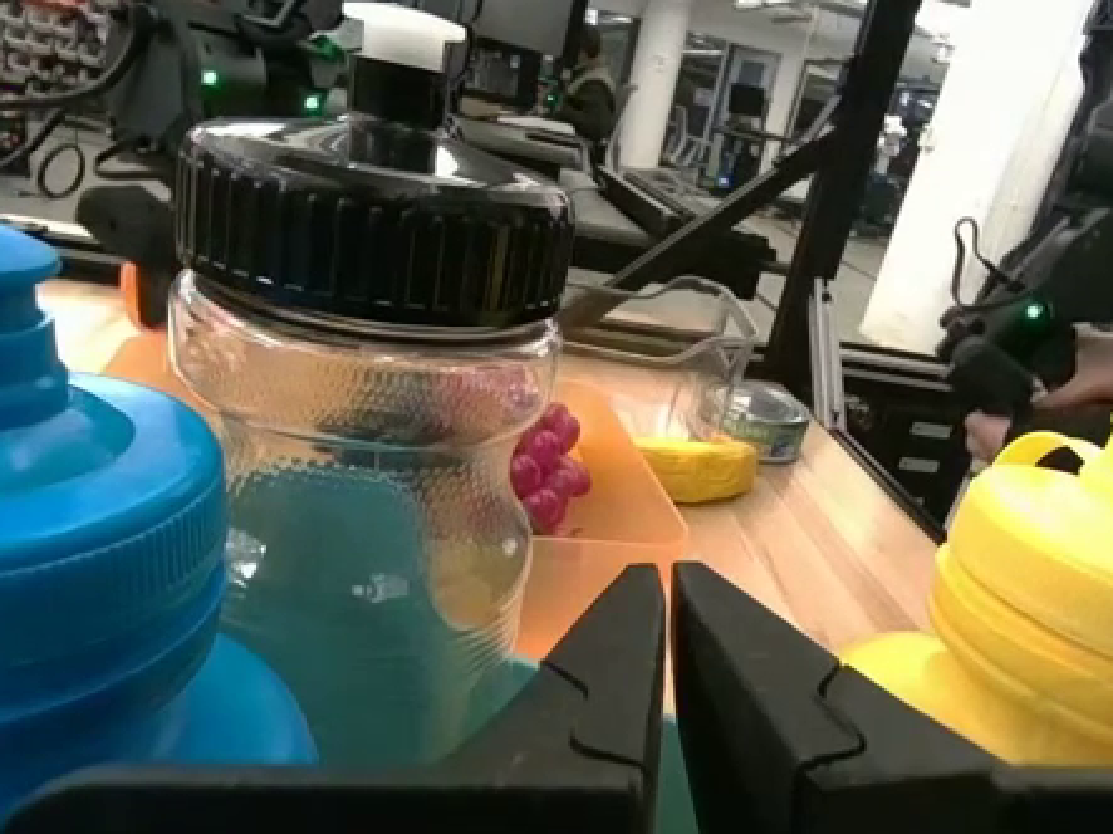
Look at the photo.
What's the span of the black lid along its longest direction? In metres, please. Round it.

I make the black lid about 0.06 m.

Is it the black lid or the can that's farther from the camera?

Farther: the can

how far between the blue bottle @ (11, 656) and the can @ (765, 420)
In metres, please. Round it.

Looks like 0.57 m.

